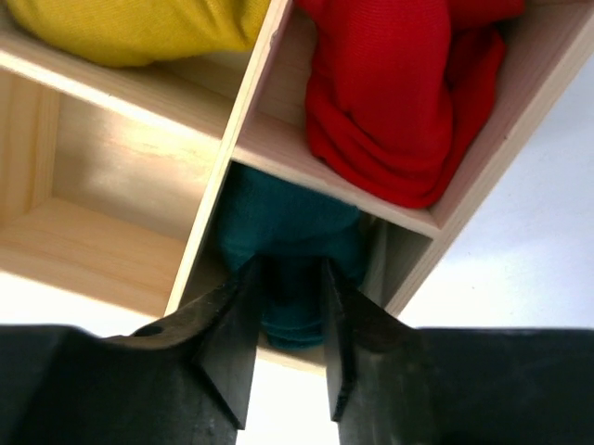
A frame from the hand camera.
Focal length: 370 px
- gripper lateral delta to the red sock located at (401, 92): 3.2 cm right.
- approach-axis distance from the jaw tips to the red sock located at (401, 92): 1.1 cm.
